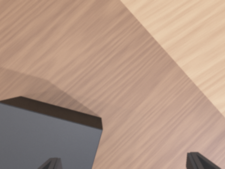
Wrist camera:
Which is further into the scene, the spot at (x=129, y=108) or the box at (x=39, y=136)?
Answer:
The spot at (x=129, y=108)
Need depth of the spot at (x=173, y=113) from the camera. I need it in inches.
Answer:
10.8in
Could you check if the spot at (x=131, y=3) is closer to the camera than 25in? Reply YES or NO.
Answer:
YES
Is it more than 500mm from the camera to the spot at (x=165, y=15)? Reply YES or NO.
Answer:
NO
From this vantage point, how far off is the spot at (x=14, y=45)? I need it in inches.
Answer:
10.2in
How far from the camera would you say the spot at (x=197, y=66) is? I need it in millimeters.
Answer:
276mm
